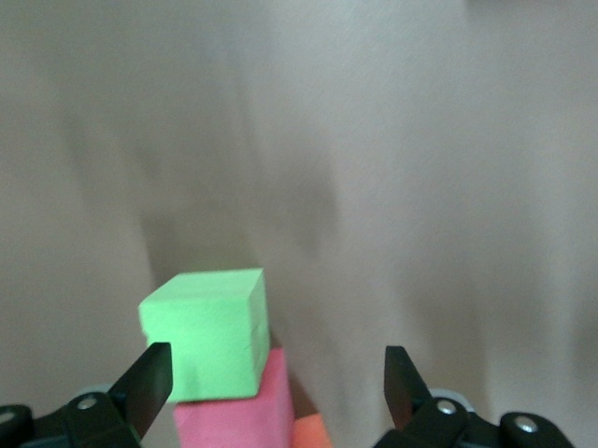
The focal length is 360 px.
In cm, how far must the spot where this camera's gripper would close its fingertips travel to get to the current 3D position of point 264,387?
5.9

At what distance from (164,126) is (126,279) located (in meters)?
0.109

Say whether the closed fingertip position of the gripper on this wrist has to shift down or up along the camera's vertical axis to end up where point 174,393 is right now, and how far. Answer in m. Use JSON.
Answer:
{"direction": "down", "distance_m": 0.030}

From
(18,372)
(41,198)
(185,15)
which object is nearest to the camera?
(185,15)

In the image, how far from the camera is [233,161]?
23.7 cm

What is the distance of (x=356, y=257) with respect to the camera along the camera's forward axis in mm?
245

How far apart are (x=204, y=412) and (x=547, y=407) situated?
24.1cm

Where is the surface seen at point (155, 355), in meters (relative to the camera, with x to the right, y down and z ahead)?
(-0.056, 0.048, 0.137)

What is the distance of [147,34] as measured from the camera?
22.5 cm

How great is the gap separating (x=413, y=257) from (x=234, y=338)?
129mm

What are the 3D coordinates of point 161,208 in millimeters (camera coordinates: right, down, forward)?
(-95, -13, 243)

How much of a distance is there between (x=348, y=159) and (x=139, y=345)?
0.649ft

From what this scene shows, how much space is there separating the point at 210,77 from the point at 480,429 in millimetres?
227

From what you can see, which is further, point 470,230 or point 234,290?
point 470,230

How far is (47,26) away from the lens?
0.742ft

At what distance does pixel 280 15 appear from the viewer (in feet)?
0.727

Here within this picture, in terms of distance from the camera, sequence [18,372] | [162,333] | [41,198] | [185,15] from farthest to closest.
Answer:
1. [18,372]
2. [41,198]
3. [185,15]
4. [162,333]

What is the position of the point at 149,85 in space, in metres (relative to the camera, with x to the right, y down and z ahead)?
(-0.098, -0.091, 0.230)

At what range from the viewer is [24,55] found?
0.229 meters

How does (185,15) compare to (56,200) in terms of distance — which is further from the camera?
(56,200)

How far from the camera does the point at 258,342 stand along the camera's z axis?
0.213 meters

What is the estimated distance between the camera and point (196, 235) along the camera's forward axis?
246 millimetres

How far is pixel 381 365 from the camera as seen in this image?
0.258 metres

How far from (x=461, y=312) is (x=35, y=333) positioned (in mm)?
304

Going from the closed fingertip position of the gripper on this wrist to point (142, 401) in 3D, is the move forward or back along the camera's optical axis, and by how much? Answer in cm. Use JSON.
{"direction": "back", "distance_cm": 4.0}

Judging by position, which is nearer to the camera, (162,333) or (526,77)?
(162,333)

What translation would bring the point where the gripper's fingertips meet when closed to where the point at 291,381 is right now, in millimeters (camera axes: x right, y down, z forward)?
(3, 49, 97)
